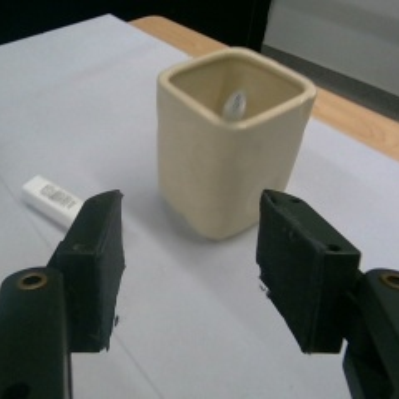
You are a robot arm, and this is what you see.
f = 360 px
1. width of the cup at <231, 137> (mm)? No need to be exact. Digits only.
96
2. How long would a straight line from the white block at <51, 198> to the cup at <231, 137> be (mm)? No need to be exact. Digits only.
151
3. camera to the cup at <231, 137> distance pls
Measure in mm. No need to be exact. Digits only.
197
